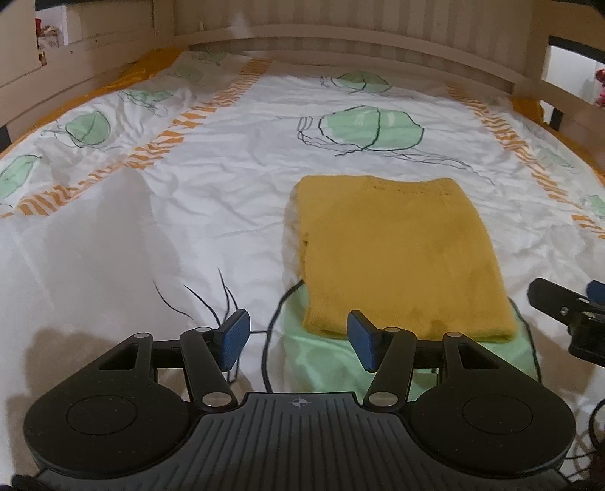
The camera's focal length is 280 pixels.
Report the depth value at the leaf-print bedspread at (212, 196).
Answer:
32.3 cm
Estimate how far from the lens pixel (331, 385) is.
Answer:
16.3 cm
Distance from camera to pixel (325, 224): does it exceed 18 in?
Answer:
nope
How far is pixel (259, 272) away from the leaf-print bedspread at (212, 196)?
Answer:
13.7 cm
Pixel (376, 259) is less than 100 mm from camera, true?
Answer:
nope
